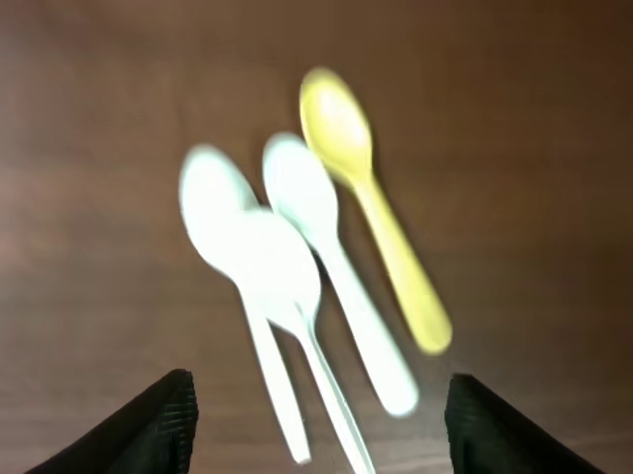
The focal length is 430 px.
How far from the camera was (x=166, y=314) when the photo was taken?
0.212 meters

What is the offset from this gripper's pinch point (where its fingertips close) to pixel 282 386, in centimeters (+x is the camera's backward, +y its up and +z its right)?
(-12.8, -4.4, -1.8)

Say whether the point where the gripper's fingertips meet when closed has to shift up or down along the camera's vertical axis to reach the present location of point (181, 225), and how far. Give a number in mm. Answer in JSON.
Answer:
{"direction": "up", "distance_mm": 40}

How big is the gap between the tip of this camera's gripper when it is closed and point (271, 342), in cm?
13.1

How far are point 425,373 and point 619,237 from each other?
0.495ft

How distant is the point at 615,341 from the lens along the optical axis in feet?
0.864

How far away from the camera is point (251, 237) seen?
0.219 m

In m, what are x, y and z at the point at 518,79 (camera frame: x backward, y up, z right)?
(-0.248, 0.093, 0.119)

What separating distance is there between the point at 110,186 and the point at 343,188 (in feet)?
0.380

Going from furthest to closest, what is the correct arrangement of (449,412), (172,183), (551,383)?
1. (551,383)
2. (172,183)
3. (449,412)

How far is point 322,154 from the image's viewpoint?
22.3cm

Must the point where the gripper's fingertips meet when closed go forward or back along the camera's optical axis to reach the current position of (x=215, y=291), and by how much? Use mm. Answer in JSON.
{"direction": "forward", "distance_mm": 121}

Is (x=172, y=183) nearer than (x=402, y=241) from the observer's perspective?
Yes

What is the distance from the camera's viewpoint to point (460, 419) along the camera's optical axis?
85mm

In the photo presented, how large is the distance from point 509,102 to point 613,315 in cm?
14.8

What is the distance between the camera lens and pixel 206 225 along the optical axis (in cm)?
21.5

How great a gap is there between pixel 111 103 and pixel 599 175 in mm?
280

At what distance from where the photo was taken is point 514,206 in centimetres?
24.9

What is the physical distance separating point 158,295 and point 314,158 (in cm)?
10.4

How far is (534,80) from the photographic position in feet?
0.821

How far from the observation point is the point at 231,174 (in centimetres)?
21.7

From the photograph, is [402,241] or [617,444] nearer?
[402,241]

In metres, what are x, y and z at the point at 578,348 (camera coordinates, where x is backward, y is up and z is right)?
(-0.258, -0.068, 0.160)

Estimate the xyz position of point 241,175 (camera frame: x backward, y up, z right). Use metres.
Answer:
(-0.218, 0.031, -0.038)

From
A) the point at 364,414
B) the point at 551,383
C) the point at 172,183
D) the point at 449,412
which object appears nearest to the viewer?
the point at 449,412

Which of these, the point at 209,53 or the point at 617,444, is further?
the point at 617,444

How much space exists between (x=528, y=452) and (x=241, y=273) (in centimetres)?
17.2
